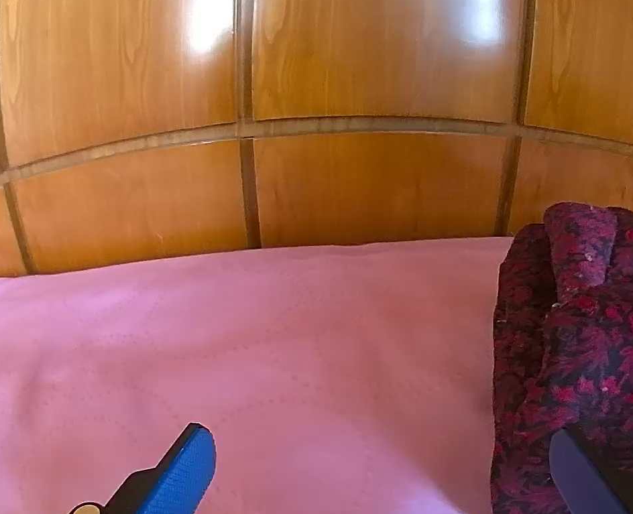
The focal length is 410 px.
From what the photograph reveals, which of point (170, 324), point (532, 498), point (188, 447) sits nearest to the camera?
point (188, 447)

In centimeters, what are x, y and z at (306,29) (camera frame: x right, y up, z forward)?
(-2.3, 29.4, 47.5)

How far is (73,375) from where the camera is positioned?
0.298 metres

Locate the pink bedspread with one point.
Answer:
(183, 350)

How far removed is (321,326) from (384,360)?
6.7 cm

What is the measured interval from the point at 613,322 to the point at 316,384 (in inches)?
7.60

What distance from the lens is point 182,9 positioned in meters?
0.440

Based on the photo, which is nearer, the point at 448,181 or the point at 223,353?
the point at 223,353

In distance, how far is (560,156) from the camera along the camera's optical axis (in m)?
0.587

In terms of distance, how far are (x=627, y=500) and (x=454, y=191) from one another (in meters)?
0.586

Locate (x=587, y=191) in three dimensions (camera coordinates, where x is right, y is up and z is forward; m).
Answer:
(0.479, 0.136, 0.622)

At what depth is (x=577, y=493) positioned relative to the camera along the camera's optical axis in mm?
70

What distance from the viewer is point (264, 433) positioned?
0.231 m

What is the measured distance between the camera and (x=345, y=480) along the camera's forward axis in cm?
19.8

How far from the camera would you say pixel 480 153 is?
0.574 m

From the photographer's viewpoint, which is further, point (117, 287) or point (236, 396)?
point (117, 287)

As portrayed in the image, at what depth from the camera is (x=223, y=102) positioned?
505mm

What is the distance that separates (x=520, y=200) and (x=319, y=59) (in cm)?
38.8
